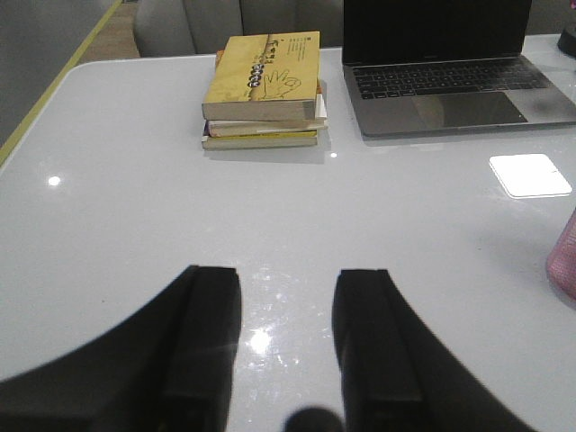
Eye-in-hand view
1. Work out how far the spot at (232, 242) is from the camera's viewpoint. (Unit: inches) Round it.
18 inches
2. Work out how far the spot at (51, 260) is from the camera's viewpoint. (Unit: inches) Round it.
18 inches
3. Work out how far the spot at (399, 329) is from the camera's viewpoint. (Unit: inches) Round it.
4 inches
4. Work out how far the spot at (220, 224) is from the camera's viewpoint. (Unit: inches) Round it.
19 inches
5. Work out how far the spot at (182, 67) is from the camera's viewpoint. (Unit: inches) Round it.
31 inches
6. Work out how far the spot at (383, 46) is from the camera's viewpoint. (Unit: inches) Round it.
29 inches
